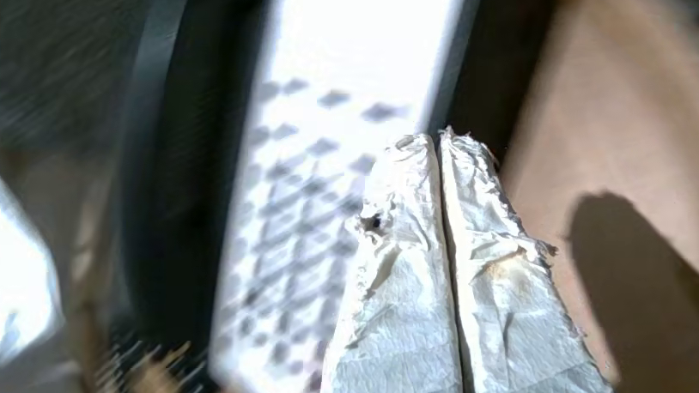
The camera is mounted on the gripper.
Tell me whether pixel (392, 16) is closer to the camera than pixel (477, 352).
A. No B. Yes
A
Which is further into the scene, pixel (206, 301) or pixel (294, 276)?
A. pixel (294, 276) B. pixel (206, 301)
B
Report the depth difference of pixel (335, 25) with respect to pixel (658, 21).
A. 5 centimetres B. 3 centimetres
B
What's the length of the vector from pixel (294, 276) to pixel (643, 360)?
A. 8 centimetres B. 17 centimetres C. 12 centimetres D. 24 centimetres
C
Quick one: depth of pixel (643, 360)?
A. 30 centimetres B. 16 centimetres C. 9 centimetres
B
